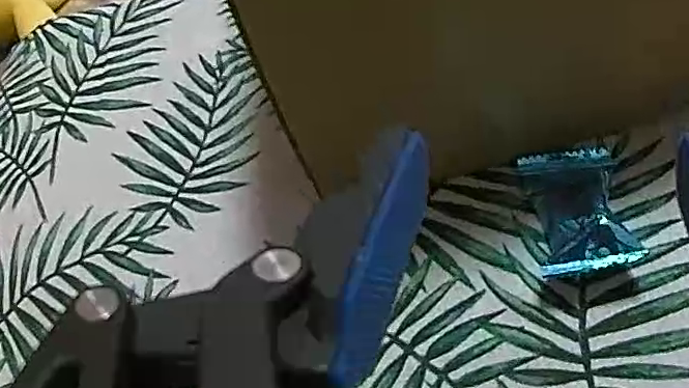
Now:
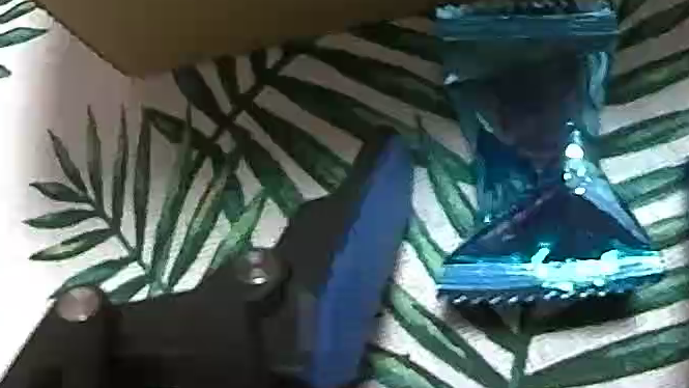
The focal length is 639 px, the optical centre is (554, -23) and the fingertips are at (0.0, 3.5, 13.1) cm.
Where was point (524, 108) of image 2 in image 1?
[570, 199]
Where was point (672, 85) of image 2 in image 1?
[643, 187]
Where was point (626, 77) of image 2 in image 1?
[619, 185]
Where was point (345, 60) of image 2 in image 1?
[467, 190]
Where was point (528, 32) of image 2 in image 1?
[566, 168]
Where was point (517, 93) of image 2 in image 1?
[567, 192]
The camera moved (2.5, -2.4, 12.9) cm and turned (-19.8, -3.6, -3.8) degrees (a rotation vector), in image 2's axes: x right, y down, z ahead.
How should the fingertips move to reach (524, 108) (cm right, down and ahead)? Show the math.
In image 1: (570, 199)
Lens distortion: too large to triangulate
Depth ≈ 12.2 cm
Right of the camera = (x − centre x) × depth ÷ focal length = (524 − 554) × 12.2 ÷ 639 = -0.6 cm
Down from the camera = (y − centre y) × depth ÷ focal length = (108 − (-23)) × 12.2 ÷ 639 = 2.5 cm
Offset = (right, down, depth) − fingertips = (-0.6, 2.5, 12.2) − (0.0, 3.5, 13.1) = (-0.6, -1.0, -0.9) cm
Between the fingers? maybe
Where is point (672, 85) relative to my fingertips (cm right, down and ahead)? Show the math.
In image 1: (643, 187)
Lens distortion: too large to triangulate
Depth ≈ 13.4 cm
Right of the camera = (x − centre x) × depth ÷ focal length = (672 − 554) × 13.4 ÷ 639 = 2.5 cm
Down from the camera = (y − centre y) × depth ÷ focal length = (85 − (-23)) × 13.4 ÷ 639 = 2.3 cm
Offset = (right, down, depth) − fingertips = (2.5, 2.3, 13.4) − (0.0, 3.5, 13.1) = (2.5, -1.2, 0.3) cm
Between the fingers? maybe
